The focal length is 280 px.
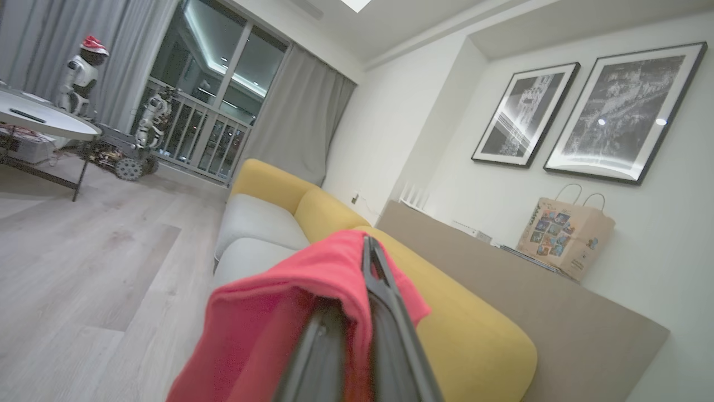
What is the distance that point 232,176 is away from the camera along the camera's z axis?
3.65m

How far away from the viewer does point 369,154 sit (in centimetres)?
274.3

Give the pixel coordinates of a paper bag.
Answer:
[560,234]

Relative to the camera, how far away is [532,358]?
31.88 inches

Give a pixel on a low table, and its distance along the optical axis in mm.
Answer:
[45,119], 1511 mm

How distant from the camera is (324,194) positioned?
2.57 m

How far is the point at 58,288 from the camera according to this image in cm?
107.7

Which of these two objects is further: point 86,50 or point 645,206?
point 86,50

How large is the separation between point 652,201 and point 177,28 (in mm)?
4409

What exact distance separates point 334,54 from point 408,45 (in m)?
1.20

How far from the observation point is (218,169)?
11.955ft

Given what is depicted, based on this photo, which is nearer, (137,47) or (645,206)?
(645,206)

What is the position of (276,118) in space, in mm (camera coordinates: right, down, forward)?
(-1000, -1037, 3493)

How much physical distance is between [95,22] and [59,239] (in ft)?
8.24

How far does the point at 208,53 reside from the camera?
3393 mm

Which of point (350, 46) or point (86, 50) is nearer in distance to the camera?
point (86, 50)

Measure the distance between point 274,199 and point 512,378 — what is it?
2476 millimetres

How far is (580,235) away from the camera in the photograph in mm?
1138

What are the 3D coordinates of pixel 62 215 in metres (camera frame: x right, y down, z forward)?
(-1.708, 0.085, 1.569)
